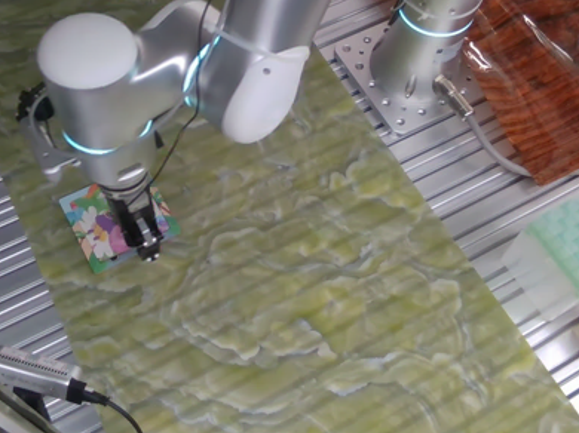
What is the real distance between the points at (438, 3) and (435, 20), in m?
0.03
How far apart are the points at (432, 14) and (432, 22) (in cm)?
1.8
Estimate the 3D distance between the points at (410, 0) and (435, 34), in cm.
6.8
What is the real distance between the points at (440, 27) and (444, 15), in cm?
2.6
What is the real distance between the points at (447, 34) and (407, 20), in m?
0.07
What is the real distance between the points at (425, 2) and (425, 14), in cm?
2.3
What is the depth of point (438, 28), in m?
1.07
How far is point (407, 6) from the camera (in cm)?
107.9
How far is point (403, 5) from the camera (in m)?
1.09
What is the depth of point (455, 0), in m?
1.02
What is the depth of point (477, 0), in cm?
103.7
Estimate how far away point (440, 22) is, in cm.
105.9
